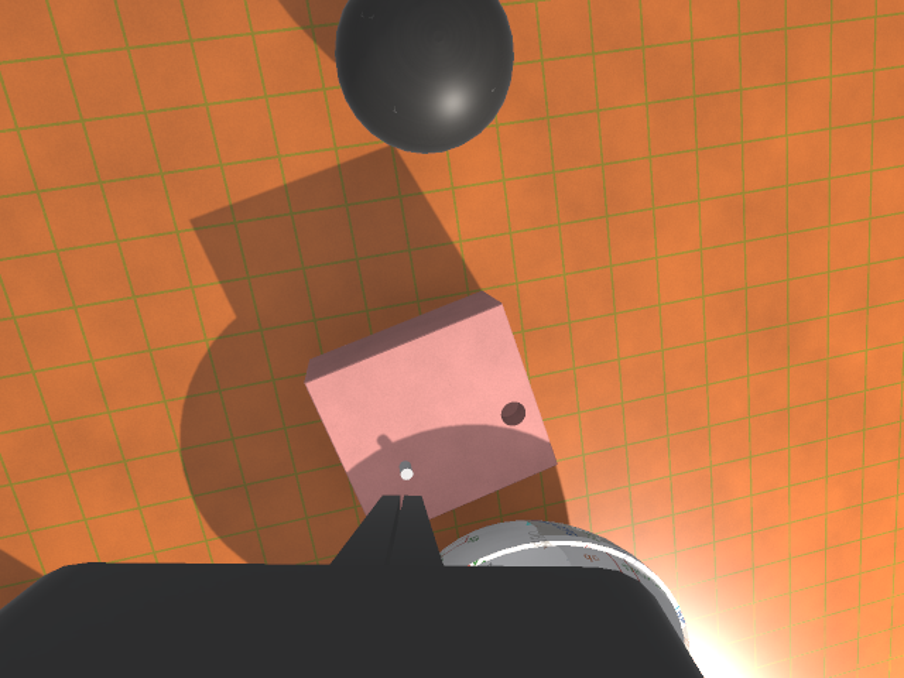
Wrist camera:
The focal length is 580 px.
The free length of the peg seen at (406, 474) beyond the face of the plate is 0.8 cm.
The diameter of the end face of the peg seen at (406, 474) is 0.5 cm.
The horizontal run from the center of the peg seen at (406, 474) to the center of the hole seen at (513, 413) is 5.2 cm.
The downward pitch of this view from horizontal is 74 degrees.
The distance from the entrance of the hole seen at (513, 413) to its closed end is 1.2 cm.
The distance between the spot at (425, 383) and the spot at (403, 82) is 11.6 cm.
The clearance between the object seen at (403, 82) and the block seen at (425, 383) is 6.5 cm.
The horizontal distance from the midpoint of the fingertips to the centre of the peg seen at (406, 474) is 4.4 cm.
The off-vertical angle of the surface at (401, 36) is 67 degrees.
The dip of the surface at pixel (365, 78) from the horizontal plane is 51 degrees.
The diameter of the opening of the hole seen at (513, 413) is 1.1 cm.
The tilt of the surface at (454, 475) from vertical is 90 degrees.
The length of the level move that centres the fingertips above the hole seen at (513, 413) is 6.2 cm.
